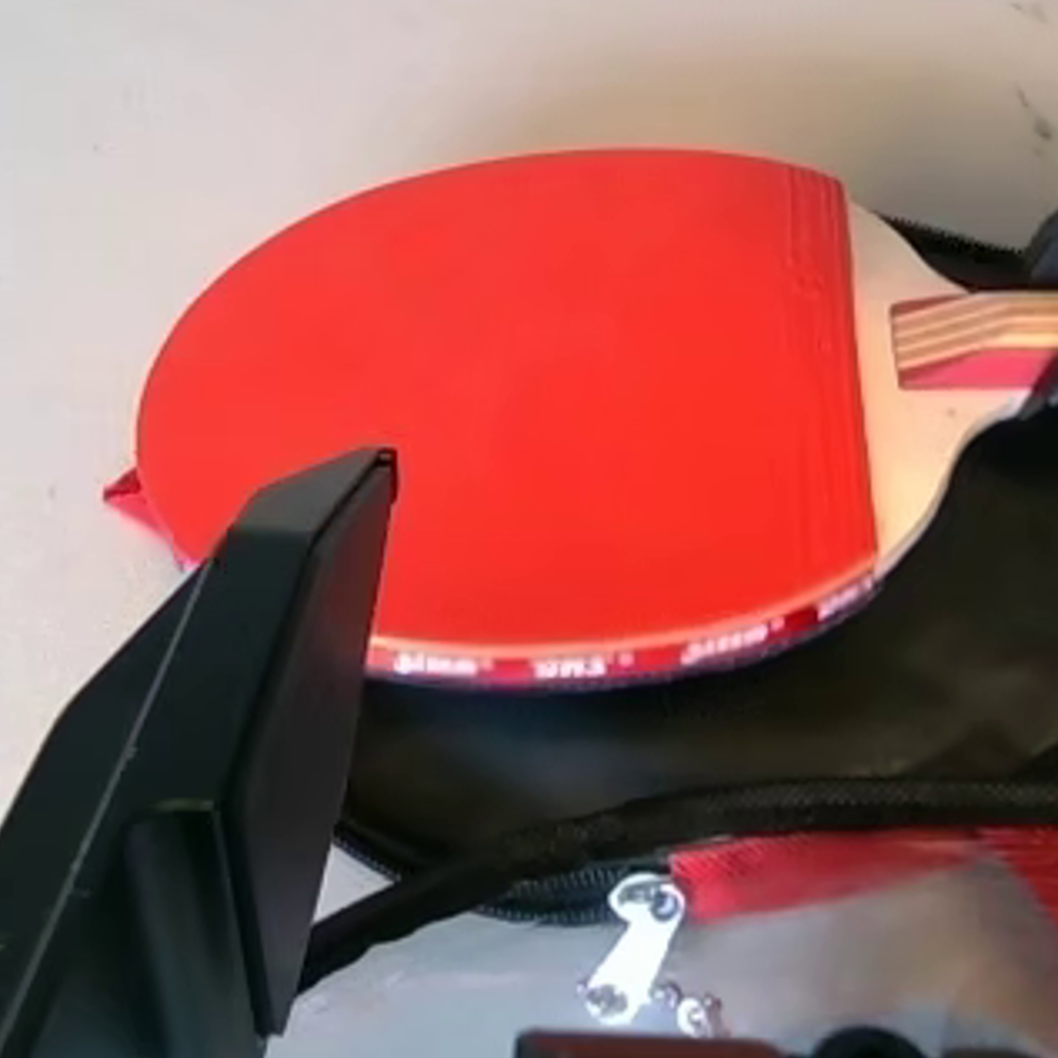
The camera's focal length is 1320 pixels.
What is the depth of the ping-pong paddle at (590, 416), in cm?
26.5
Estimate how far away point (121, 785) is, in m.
0.08
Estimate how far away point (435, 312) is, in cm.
28.2
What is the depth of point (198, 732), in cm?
8.3
